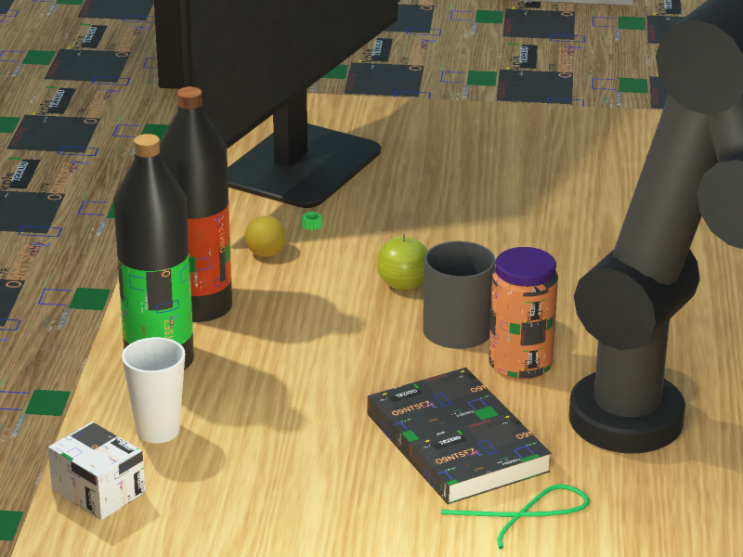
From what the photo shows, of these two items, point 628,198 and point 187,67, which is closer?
point 187,67

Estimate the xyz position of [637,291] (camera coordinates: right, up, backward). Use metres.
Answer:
(0.300, -0.014, -2.313)

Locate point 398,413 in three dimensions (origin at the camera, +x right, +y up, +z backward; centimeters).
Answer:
(3.3, -16.2, -244.9)

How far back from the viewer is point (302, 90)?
296.9cm

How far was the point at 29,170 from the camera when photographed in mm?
4533

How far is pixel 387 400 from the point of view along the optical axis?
2.472m

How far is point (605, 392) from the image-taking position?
2.431m

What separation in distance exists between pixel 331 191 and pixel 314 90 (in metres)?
1.956

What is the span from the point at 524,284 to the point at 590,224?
0.436 meters

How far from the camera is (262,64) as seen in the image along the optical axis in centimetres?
284.4

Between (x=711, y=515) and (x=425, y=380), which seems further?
(x=425, y=380)

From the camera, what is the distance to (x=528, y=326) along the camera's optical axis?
2512 millimetres

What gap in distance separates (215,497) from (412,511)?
22.7cm

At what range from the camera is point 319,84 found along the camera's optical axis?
4.912 meters

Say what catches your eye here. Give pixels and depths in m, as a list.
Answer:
- jar (523, 313): 2.503 m
- cup (155, 387): 2.389 m

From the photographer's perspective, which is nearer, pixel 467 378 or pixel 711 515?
pixel 711 515

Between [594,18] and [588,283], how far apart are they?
9.824 ft

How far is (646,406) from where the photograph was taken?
2428mm
